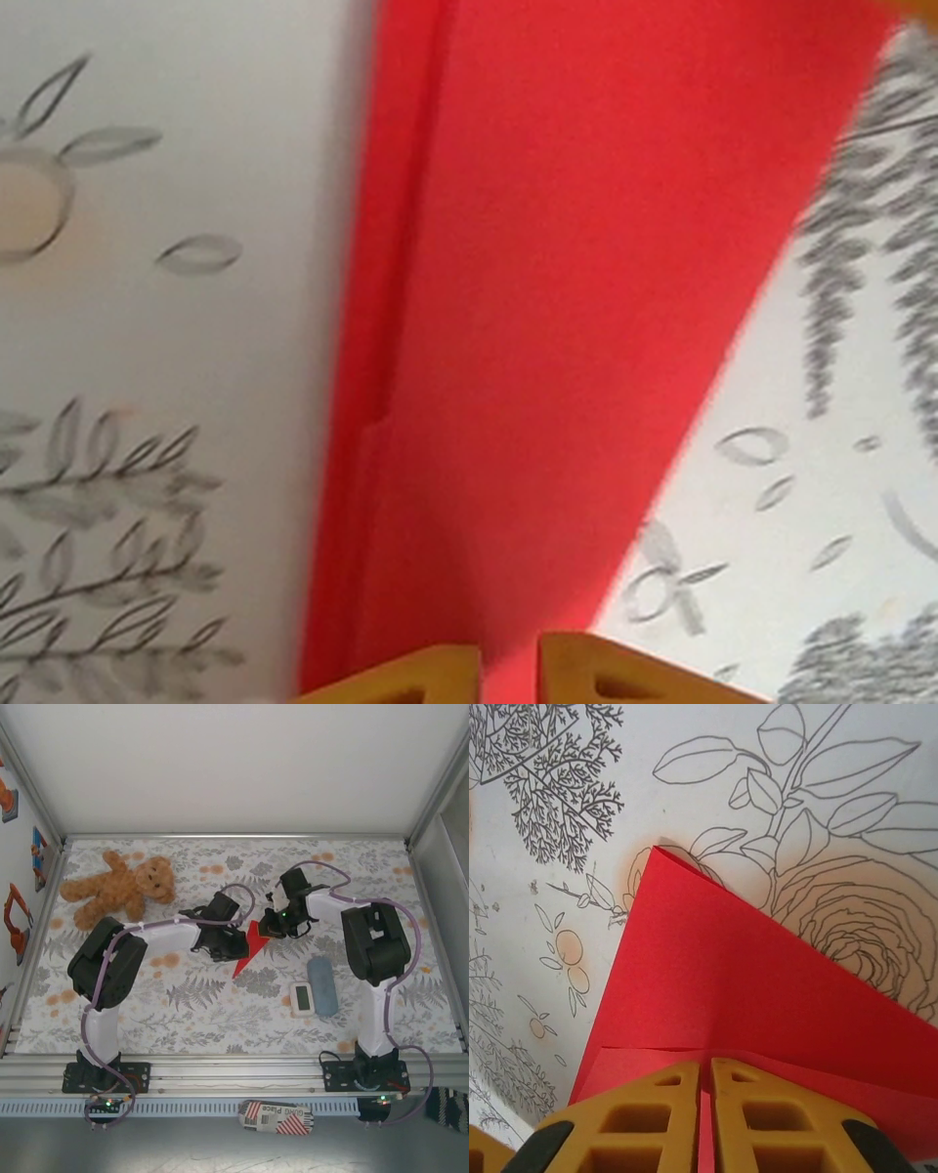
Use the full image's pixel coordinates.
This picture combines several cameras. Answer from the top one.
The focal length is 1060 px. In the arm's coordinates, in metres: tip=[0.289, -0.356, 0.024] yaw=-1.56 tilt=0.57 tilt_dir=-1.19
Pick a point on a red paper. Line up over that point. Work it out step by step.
Red paper: pixel (567, 270)
Spot straight below the gripper: (439, 619)
Gap right in the picture ≈ 0.015 m
Gap up in the picture ≈ 0.034 m
Picture right, in the arm's axes = (cos(yaw), sin(yaw)) = (cos(-1.56), sin(-1.56)) = (0.011, -1.000)
Picture up, in the arm's axes = (-sin(yaw), cos(yaw)) = (1.000, 0.011)
Move = gap right × picture right + gap up × picture up = 0.015 × (0.011, -1.000) + 0.034 × (1.000, 0.011) = (0.034, -0.015) m
Goal = tip + move = (0.289, -0.356) + (0.034, -0.015) = (0.323, -0.371) m
Distance to move = √(0.034² + (-0.015)²) = 0.037 m
Lined up before moving (within 0.02 m)? 0.037 ≥ 0.02, so no
